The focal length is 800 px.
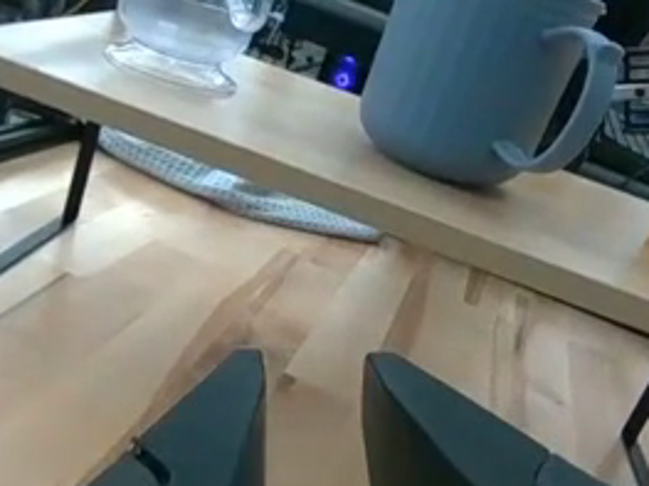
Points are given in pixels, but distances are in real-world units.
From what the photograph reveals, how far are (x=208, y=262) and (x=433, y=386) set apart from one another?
38.0 cm

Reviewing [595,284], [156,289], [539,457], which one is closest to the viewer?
[539,457]

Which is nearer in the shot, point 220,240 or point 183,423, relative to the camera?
point 183,423

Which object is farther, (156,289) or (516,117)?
(156,289)

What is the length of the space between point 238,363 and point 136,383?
25.8cm

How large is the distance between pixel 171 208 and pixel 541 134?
252 millimetres

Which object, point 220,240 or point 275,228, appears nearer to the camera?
point 220,240

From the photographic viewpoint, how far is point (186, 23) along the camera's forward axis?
345mm

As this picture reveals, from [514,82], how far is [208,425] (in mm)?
280

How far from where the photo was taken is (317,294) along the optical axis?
0.48 meters

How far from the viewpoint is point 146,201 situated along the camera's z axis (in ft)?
1.69

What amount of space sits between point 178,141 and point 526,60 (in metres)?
0.14

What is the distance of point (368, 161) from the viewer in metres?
0.36

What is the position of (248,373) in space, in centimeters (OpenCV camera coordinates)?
(-0.9, 1.6, 9.5)

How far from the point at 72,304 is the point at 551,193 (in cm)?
24.7

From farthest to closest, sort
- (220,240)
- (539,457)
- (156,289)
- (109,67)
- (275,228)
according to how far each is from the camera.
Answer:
(275,228), (220,240), (156,289), (109,67), (539,457)

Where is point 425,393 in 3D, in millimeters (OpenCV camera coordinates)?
(11, 17, 90)

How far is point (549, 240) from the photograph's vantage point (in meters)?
0.35

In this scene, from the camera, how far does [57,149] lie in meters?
0.55

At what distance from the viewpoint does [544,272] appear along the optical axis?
321 millimetres

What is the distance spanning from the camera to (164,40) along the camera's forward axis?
1.150ft

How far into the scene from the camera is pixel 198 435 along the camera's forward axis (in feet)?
0.25

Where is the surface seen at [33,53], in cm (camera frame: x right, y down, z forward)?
(-12.9, -8.4, 34.1)
